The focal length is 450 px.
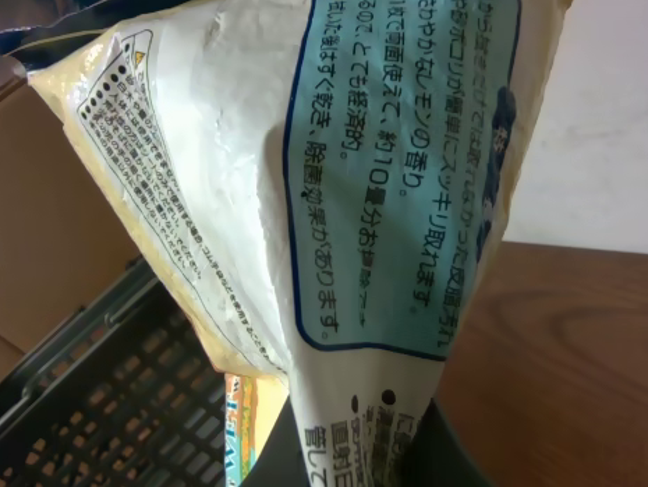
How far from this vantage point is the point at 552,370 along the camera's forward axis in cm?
40.6

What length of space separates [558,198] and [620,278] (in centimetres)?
10.3

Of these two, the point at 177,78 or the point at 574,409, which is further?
the point at 574,409

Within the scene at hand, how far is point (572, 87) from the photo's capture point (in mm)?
370

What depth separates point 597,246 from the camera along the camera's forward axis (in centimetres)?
47.8

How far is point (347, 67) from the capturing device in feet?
0.22

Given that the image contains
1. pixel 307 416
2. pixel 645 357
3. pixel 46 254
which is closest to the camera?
pixel 307 416

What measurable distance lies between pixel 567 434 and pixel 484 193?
1.208 feet

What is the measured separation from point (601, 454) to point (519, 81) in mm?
358

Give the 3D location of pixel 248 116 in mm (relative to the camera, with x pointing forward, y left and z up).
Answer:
(70, 11, 19)

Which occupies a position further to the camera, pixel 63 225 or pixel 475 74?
pixel 63 225

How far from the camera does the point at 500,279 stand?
1.807 ft

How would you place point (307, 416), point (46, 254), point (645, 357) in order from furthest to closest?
point (46, 254) > point (645, 357) > point (307, 416)

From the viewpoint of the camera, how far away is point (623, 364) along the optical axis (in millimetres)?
364

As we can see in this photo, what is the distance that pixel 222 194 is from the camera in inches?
2.91

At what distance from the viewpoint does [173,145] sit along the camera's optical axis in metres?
0.08

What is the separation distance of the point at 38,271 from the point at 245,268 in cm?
85.0

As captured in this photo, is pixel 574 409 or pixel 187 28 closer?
pixel 187 28

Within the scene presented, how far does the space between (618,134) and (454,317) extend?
1.283ft

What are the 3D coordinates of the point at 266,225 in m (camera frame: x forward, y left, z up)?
(0.065, 0.008, 0.003)

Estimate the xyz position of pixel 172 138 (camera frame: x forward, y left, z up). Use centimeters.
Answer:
(8.2, 2.7, 1.9)

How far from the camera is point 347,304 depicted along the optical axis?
0.07m
